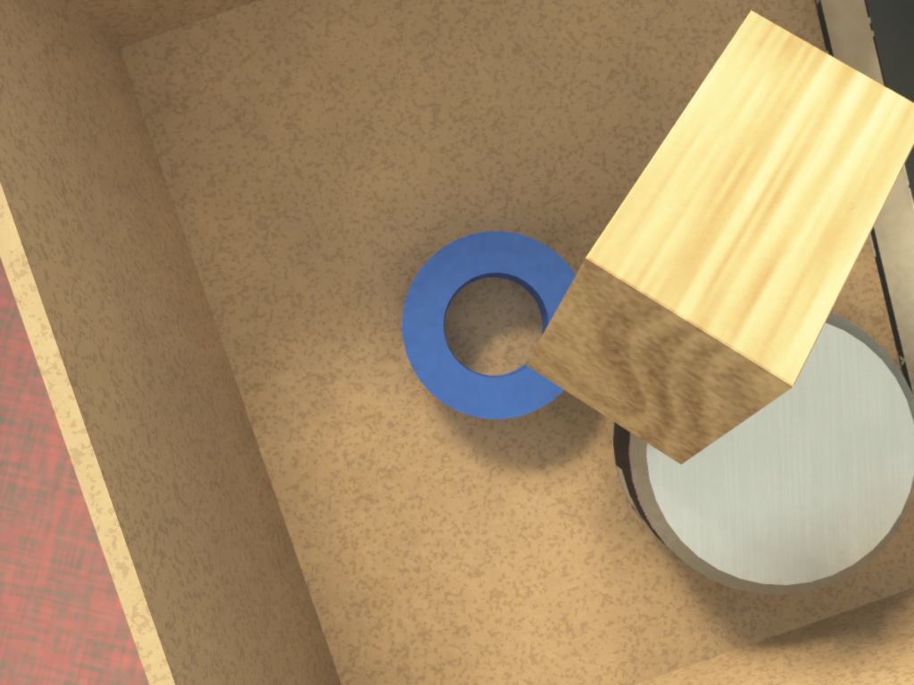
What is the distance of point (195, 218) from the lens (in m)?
0.282

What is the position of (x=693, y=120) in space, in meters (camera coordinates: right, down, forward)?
(0.053, -0.049, 0.193)

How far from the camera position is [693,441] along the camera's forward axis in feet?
0.697

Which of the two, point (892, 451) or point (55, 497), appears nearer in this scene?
point (892, 451)

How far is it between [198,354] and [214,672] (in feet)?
0.319

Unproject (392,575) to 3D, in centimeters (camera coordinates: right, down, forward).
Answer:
(-2.1, 7.6, 28.2)

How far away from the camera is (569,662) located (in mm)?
282

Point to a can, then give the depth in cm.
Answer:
(789, 475), 24.7 cm

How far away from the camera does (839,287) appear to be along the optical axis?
181 mm

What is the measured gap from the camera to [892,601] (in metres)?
0.277

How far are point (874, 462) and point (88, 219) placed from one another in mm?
219

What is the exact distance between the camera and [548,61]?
0.925 ft

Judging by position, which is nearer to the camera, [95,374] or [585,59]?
[95,374]

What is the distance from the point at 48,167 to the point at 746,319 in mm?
153

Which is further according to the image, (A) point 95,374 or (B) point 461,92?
(B) point 461,92

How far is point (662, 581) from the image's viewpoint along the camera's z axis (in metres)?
0.282

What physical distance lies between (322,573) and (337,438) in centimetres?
4.4

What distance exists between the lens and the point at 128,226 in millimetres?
229
